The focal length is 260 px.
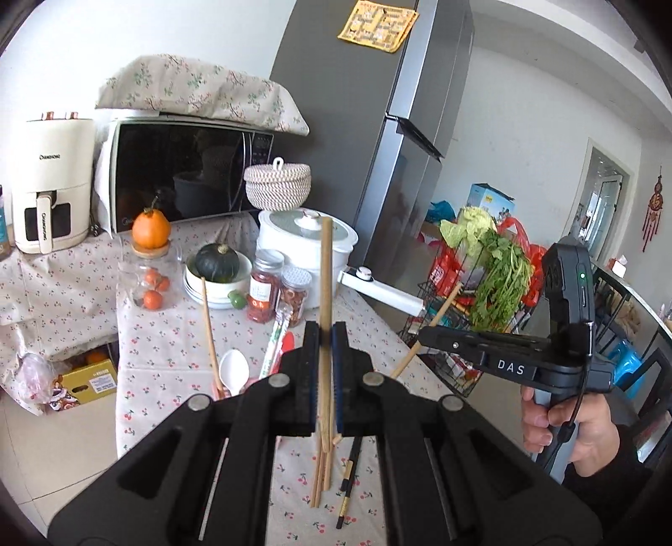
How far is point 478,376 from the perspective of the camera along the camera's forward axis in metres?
0.549

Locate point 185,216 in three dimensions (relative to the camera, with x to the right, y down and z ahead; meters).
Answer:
(-0.354, -0.123, 0.583)

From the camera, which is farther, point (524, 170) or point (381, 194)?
point (524, 170)

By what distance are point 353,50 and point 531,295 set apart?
87.7cm

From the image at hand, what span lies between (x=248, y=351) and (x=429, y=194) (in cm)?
122.0

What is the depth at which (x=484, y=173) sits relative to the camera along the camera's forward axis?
2.355 meters

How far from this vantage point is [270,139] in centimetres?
67.4

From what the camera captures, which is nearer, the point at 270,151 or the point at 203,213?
the point at 203,213

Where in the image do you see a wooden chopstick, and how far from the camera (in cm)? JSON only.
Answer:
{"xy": [326, 269], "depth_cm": 14.7}

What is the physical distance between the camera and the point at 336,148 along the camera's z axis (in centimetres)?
77.4

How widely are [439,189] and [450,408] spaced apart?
3.076 meters

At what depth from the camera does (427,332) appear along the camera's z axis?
0.698 feet

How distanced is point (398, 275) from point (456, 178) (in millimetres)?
1829

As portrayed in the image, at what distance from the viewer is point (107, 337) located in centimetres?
47.4

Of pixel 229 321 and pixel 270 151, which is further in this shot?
pixel 270 151

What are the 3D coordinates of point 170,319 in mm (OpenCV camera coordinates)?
(-306, 110, 442)

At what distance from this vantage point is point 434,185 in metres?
1.307

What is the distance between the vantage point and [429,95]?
2.240ft
